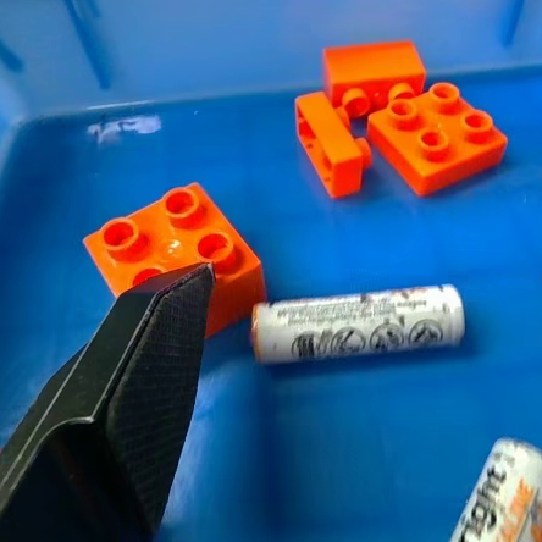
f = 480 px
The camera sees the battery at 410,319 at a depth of 112 mm.
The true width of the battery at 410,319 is 14 mm.
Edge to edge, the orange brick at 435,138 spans 35 mm.
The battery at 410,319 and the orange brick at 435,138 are 65 mm apart.
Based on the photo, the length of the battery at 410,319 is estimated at 49 mm.
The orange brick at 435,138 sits 150 mm from the camera.
